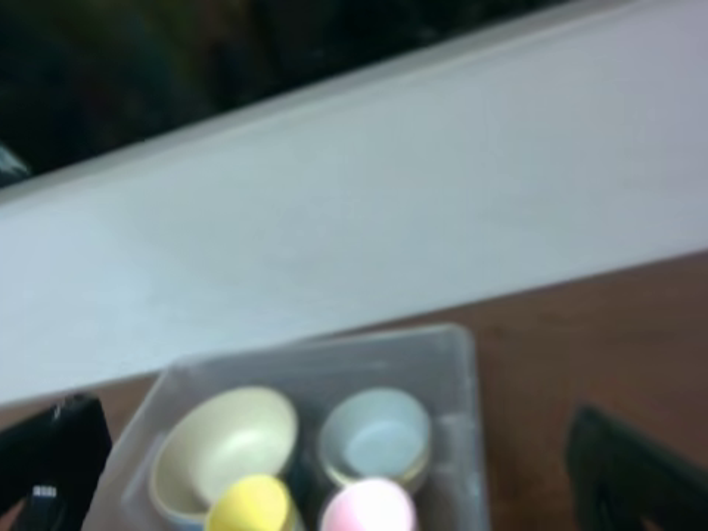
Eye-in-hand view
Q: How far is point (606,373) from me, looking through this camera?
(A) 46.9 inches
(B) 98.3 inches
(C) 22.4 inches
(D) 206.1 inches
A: C
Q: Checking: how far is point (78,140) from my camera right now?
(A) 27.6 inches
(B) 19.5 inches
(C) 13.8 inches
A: A
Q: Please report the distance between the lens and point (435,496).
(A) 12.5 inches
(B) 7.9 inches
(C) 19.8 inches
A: C
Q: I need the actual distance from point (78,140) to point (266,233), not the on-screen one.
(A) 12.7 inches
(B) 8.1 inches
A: A
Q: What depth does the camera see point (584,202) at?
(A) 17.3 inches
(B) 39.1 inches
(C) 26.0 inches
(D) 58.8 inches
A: C
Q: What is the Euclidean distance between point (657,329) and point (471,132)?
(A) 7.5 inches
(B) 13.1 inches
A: B
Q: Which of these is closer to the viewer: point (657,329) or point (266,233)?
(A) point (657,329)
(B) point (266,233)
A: A
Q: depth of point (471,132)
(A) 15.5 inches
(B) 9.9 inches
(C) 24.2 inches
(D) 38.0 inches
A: C
